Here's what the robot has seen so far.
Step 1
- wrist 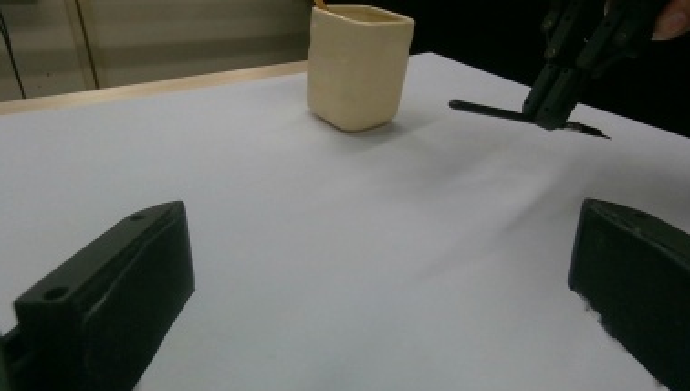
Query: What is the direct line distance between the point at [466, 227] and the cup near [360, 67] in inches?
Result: 6.9
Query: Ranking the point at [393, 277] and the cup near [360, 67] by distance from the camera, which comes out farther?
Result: cup near [360, 67]
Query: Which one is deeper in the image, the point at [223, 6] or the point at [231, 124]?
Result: point at [223, 6]
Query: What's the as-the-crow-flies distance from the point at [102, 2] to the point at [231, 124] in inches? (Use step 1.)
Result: 47.8
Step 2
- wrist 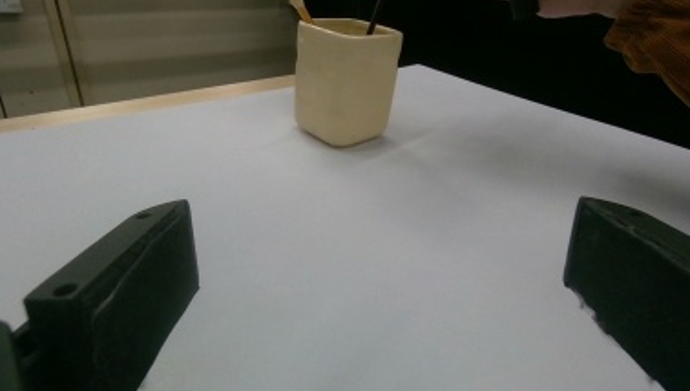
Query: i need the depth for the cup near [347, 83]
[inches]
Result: 14.1
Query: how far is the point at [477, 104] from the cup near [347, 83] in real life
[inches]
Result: 11.2
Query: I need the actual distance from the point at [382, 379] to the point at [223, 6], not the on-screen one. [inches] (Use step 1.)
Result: 64.2
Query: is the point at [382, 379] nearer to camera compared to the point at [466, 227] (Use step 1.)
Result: Yes.
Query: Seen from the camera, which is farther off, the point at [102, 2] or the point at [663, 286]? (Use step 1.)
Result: point at [102, 2]
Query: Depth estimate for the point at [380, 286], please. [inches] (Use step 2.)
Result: 9.7
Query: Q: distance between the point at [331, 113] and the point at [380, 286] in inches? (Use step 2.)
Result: 7.5
